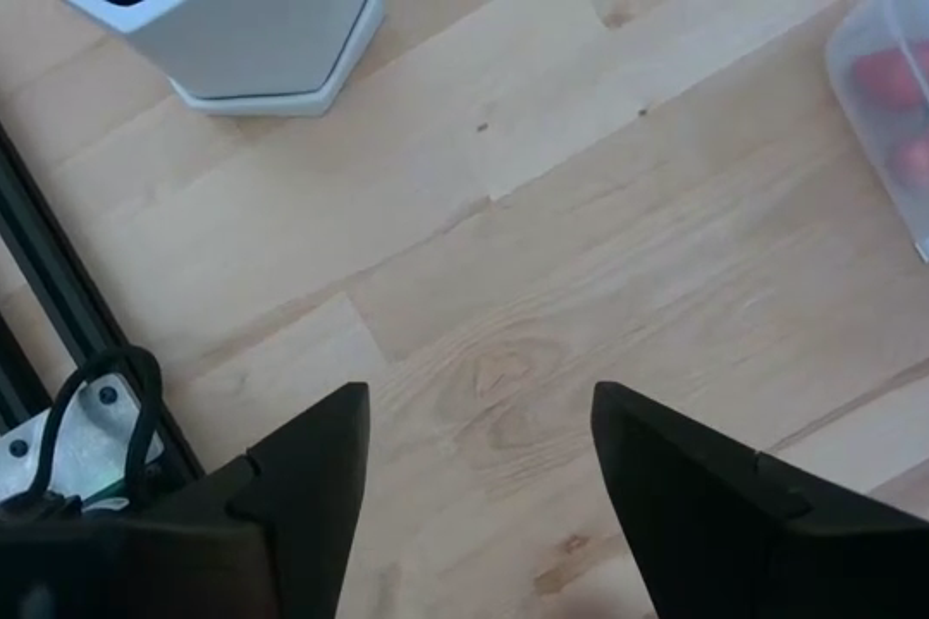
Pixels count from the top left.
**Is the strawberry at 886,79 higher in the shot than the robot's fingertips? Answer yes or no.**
Yes.

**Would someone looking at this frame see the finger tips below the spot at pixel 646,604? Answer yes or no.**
No.

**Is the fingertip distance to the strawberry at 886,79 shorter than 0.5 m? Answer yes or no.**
Yes.

